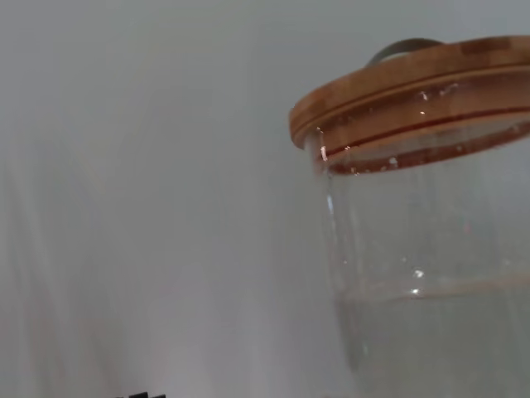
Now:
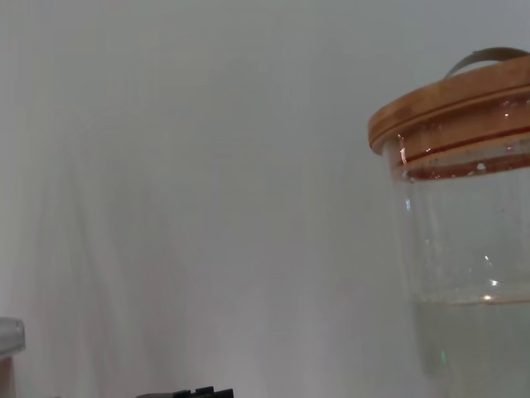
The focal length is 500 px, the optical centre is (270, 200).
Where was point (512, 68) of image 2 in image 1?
[422, 59]
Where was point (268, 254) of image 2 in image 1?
[200, 255]
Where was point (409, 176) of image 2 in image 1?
[329, 171]
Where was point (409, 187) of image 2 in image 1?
[329, 183]
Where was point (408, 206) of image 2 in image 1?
[330, 203]
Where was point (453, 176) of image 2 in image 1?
[370, 171]
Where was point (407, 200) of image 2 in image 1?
[329, 197]
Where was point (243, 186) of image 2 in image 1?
[173, 185]
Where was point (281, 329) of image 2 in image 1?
[214, 332]
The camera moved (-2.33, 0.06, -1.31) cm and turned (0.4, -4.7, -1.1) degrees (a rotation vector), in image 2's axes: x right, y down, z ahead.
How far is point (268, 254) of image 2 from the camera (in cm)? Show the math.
In image 1: (200, 255)
Lens distortion: small
Without the rotation = (200, 255) rotated by (-0.4, 4.7, 1.1) degrees = (240, 257)
Shift in x = 240 − 268 = -28 px
Pixels from centre = 240 − 270 = -30 px
Depth = (focal length × move right − pixels from centre × move ahead) / shift = (500 × (-2.33) − (-30) × (-1.31)) / (-28) = (-1165 − 39.3) / (-28) = -1204.3 / (-28) = 43.0 cm
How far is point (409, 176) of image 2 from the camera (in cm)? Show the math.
In image 1: (329, 171)
Lens distortion: small
Without the rotation = (329, 171) rotated by (-0.4, 4.7, 1.1) degrees = (372, 176)
Shift in x = 372 − 409 = -37 px
Pixels from centre = 372 − 270 = 102 px
Depth = (focal length × move right − pixels from centre × move ahead) / shift = (500 × (-2.33) − 102 × (-1.31)) / (-37) = (-1165 − (-133.62)) / (-37) = -1031.38 / (-37) = 27.9 cm
